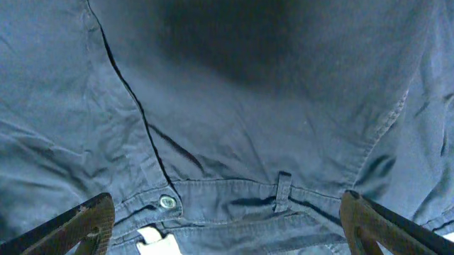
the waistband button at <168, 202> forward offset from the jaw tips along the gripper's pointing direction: 10 cm
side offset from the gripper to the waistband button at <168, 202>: 6 cm left
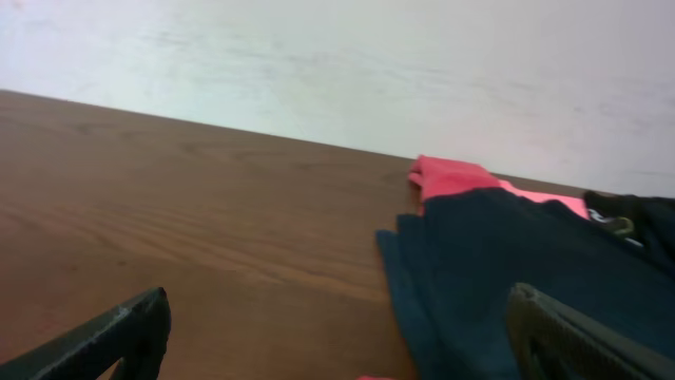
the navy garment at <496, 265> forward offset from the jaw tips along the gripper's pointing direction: 20 cm
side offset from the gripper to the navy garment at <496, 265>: 15 cm right
